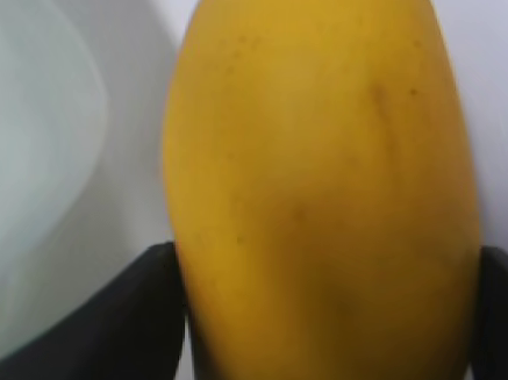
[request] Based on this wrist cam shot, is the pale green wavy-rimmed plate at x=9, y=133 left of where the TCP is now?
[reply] yep
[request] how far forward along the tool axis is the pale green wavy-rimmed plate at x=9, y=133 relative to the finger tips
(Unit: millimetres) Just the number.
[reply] 55
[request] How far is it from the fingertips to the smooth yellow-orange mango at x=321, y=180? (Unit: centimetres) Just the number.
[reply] 4.5
